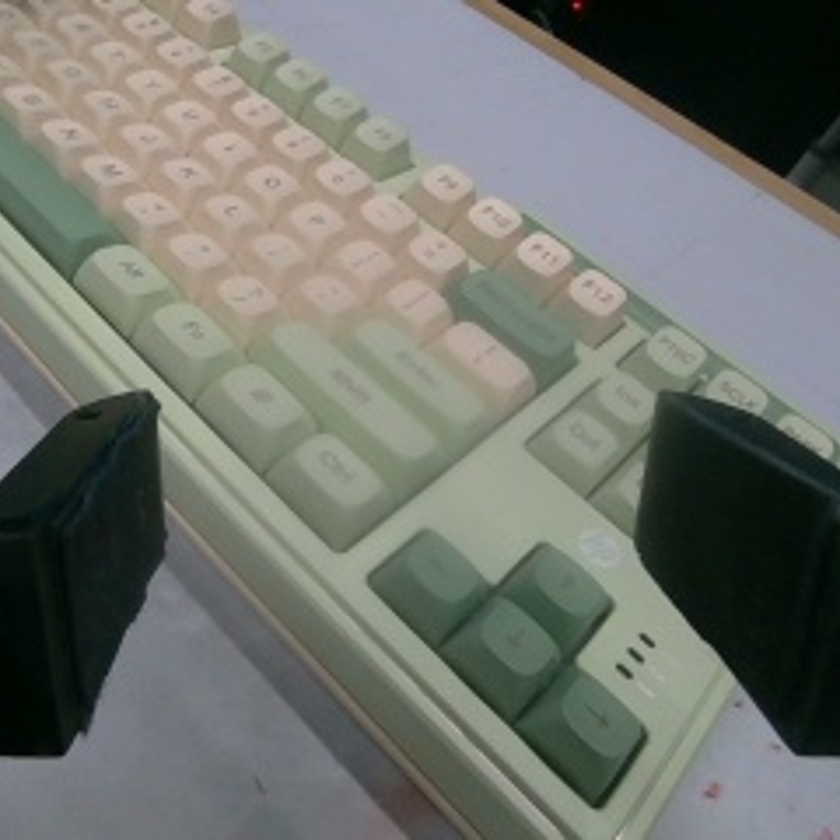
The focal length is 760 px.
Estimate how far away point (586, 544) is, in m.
0.168
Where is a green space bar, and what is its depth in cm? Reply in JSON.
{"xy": [47, 208], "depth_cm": 18.8}
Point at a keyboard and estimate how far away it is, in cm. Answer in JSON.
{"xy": [204, 229], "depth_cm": 20.1}
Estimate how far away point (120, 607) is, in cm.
8.5
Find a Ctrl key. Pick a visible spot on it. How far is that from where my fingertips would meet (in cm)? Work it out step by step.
Where the fingertips would meet: at (401, 478), depth ≈ 11.2 cm
Ctrl key: at (330, 484), depth ≈ 15.4 cm
Ahead = object depth − fingertip depth = 15.4 − 11.2 = 4.2 cm
Right of the fingertips ≈ -1.1 cm
Down from the fingertips ≈ 0.4 cm
Straight-line distance = √(ahead² + right² + down²) = √(4.2² + (-1.1)² + 0.4²) = 4.4 cm
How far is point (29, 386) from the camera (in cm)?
18.5
